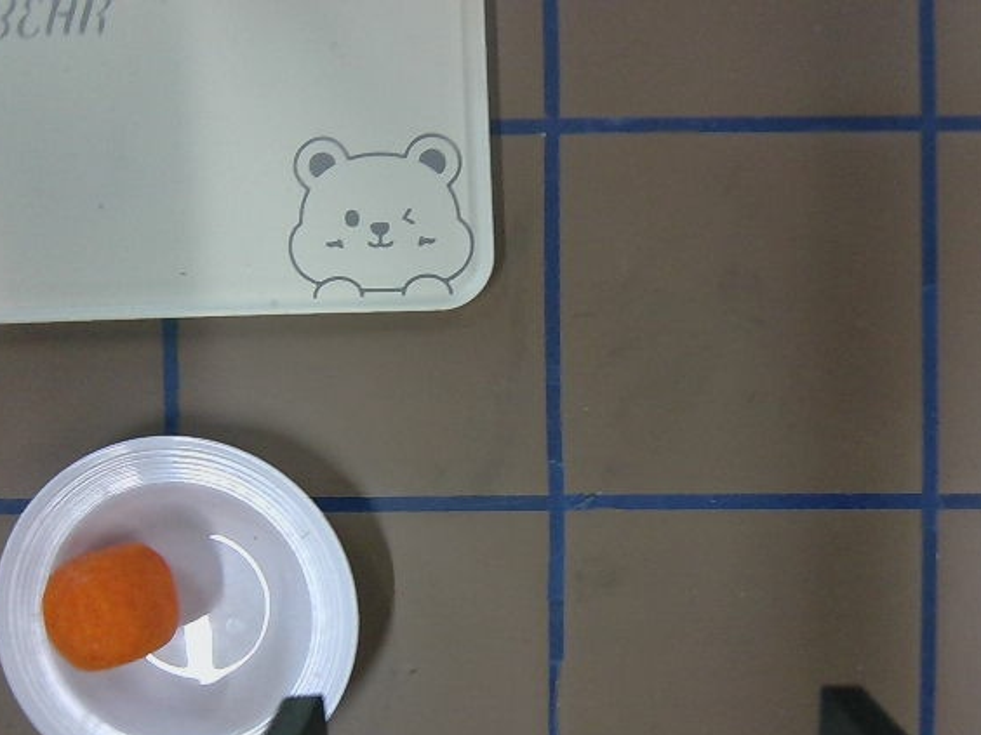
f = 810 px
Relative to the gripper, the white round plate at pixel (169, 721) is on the left.
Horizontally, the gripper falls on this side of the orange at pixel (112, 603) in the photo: right
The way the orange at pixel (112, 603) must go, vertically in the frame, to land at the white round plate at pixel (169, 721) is down.
